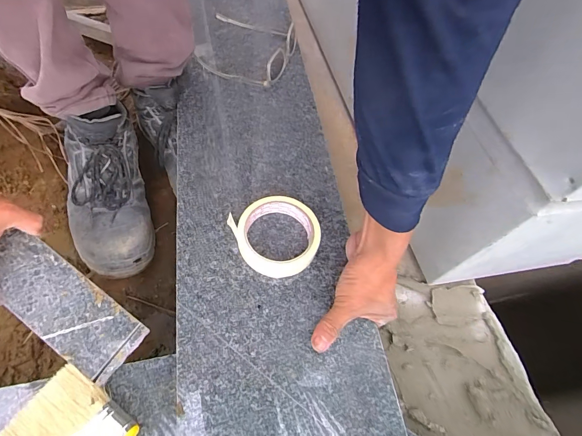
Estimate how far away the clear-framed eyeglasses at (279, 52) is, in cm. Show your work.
Edge pixels: (195, 52), (288, 63)
Real size: about 15.7 cm
Size in pixels = sqrt((288 - 195)^2 + (63 - 52)^2) = 94 px
Focal length: about 350 px
Depth = focal length * real size / size in pixels = 350 * 15.7 / 94 = 58.5 cm
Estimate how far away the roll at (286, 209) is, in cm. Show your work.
Edge pixels: (226, 224), (319, 224)
Real size: about 10.9 cm
Size in pixels = 319 - 226 = 93 px
Depth = focal length * real size / size in pixels = 350 * 10.9 / 93 = 41.0 cm
